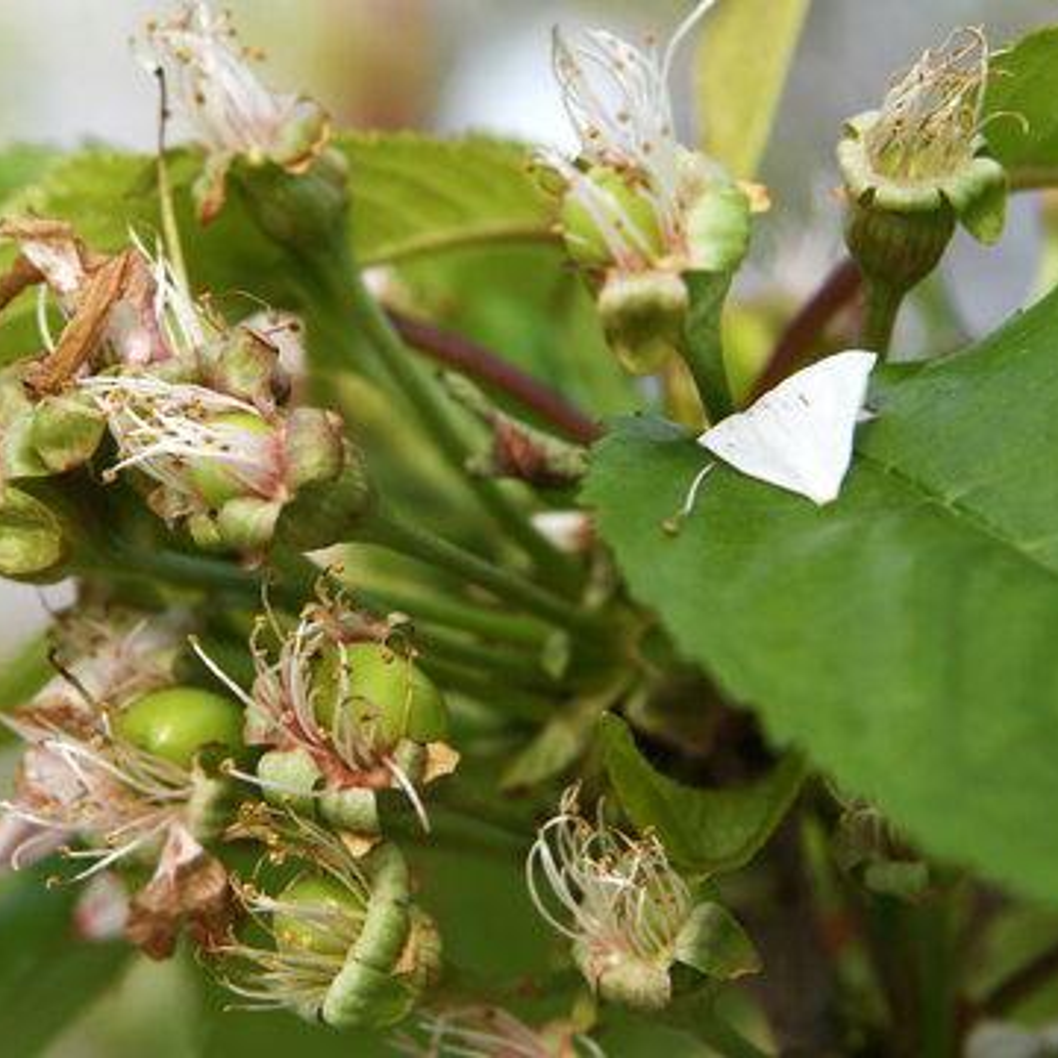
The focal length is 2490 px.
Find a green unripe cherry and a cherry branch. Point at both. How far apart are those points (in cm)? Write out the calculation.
Green unripe cherry: pixel (380, 695), depth ≈ 11.5 cm
Cherry branch: pixel (498, 374), depth ≈ 14.4 cm
Offset across the image ≈ 1.8 cm
Depth offset = 14.4 - 11.5 = 2.9 cm
Total distance = √(offset across the image² + depth offset²) = √(1.8² + 2.9²) = 3.4 cm
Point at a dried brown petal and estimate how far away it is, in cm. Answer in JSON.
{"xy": [89, 321], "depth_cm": 11.4}
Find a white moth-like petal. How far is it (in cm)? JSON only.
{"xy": [800, 427], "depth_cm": 11.2}
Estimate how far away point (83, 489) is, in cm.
11.7
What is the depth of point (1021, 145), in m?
0.128
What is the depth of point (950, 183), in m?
0.117
